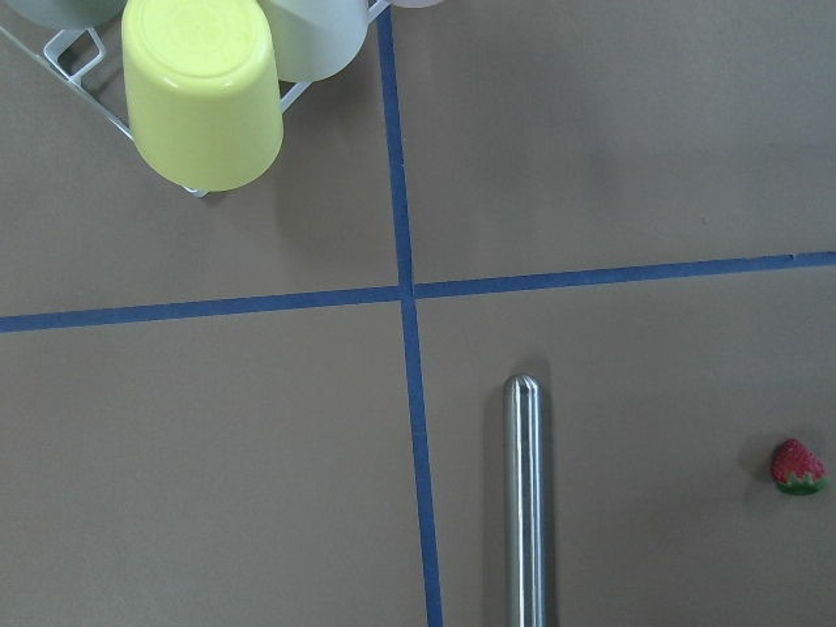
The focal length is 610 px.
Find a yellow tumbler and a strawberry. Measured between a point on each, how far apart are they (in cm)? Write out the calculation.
Yellow tumbler: at (201, 81), depth ≈ 24.0 cm
Strawberry: at (800, 473), depth ≈ 38.5 cm
Gap across the image ≈ 38.1 cm
Depth gap = 38.5 − 24.0 = 14.5 cm
Straight-line distance = √(gap across the image² + depth gap²) = √(38.1² + 14.5²) = 40.8 cm
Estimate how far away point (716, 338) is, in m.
0.41
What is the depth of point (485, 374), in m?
0.40
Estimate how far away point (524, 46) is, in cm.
40.6
